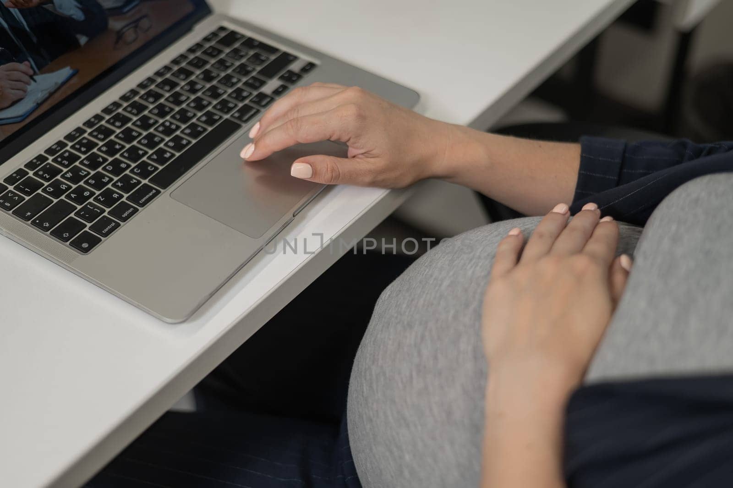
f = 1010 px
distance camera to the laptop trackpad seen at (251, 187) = 792 millimetres
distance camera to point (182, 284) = 736 millimetres
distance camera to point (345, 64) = 887 millimetres
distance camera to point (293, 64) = 880 millimetres
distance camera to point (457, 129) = 837 millimetres
